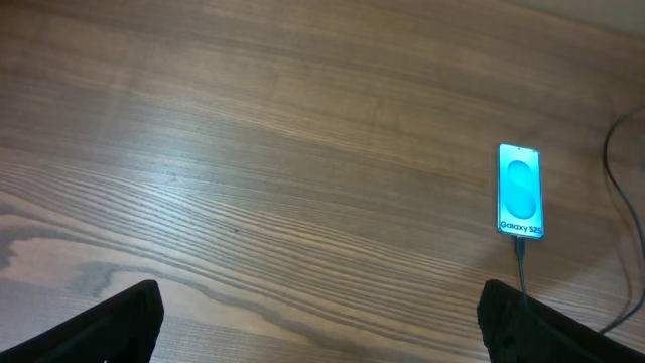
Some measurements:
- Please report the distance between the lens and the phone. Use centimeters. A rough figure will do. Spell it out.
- forty-nine centimetres
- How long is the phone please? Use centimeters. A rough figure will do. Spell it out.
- fifteen centimetres
